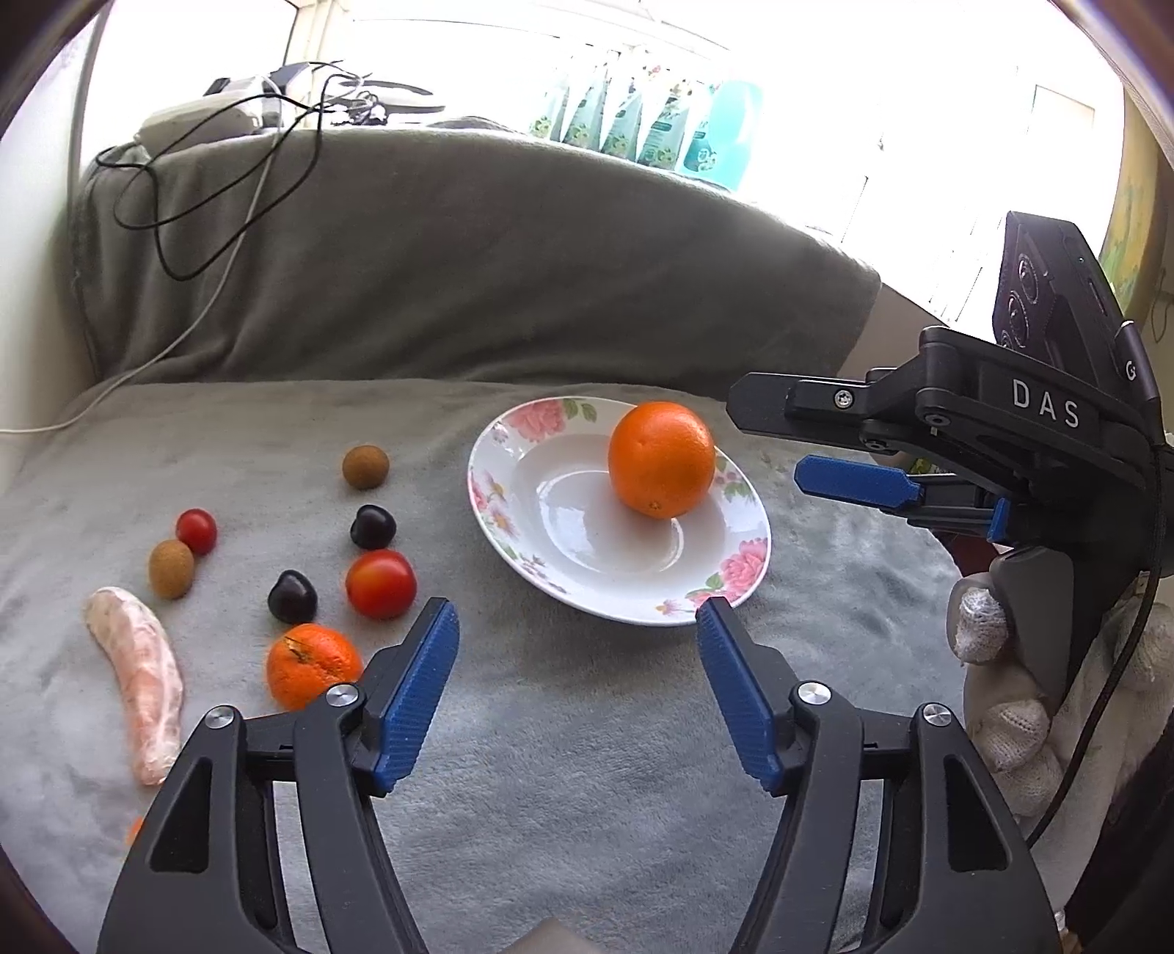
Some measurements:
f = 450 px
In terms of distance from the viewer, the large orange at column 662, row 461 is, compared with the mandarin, farther.
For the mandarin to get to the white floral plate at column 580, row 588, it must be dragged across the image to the right.
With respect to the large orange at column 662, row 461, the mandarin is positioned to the left in the frame.
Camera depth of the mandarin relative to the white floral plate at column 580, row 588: closer.
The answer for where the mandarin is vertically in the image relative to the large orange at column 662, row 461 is down.
